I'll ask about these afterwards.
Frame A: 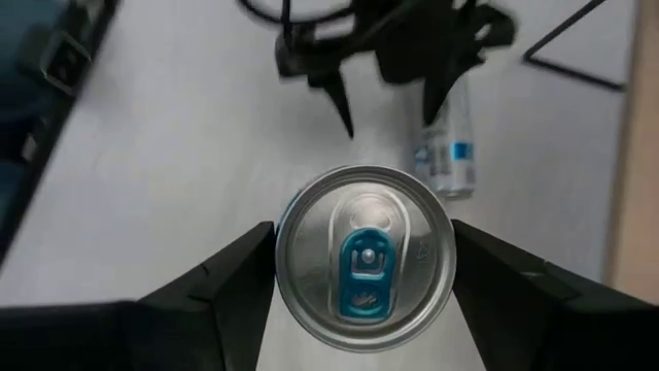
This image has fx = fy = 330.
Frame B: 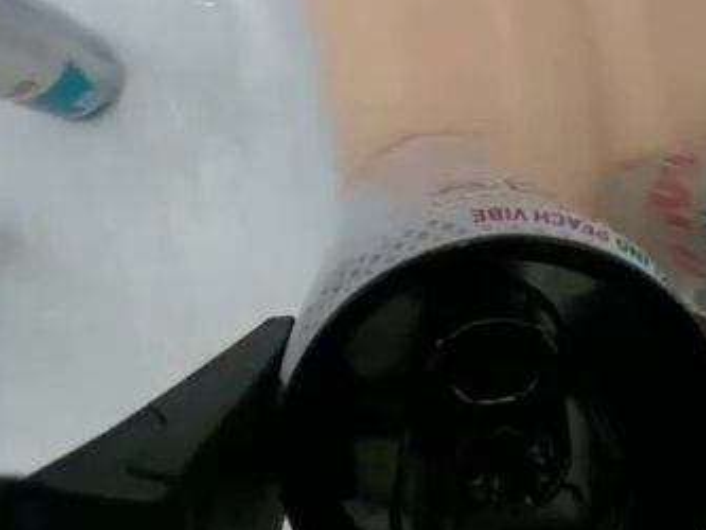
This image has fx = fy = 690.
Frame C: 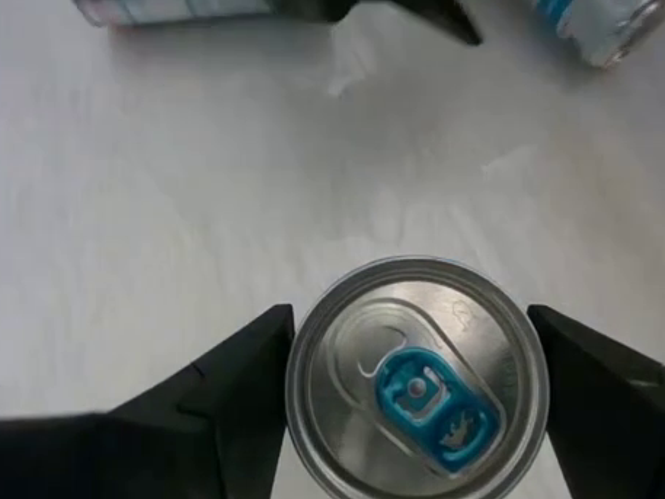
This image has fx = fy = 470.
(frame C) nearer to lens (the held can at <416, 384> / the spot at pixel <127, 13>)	the held can at <416, 384>
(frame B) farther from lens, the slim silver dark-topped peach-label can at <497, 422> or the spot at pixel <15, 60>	the spot at pixel <15, 60>
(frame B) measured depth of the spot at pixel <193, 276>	0.41 m
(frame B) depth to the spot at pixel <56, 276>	0.41 m
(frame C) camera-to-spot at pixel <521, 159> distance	0.26 m
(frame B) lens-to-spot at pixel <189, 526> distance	0.06 m
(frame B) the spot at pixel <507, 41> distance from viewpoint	0.24 m
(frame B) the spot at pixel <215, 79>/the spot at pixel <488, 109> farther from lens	the spot at pixel <215, 79>
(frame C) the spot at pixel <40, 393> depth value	0.25 m
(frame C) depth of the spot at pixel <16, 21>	0.31 m
